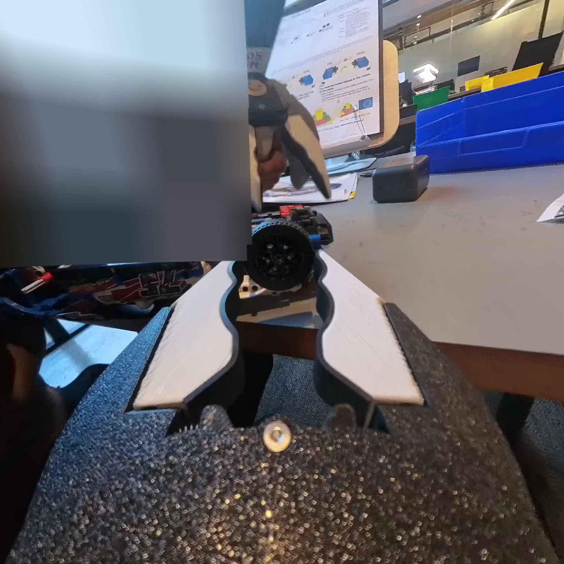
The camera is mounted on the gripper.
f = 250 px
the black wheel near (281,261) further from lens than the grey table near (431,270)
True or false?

False.

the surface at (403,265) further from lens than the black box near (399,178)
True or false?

False.

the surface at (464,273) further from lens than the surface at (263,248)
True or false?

True.

